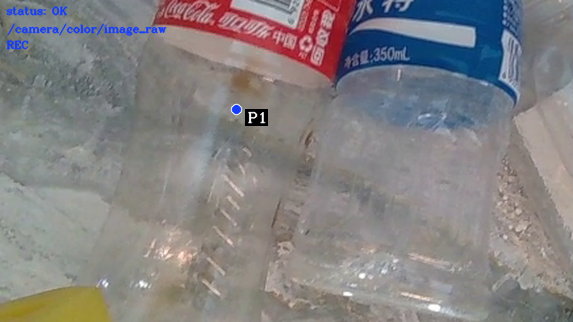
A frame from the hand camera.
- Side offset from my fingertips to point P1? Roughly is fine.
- Left: 5 centimetres
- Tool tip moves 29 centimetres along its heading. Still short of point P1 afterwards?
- No
